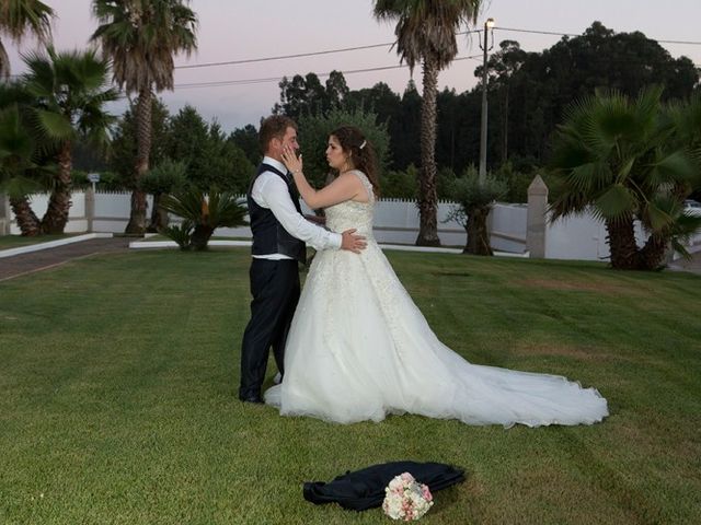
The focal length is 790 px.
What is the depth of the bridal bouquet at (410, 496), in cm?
356.2
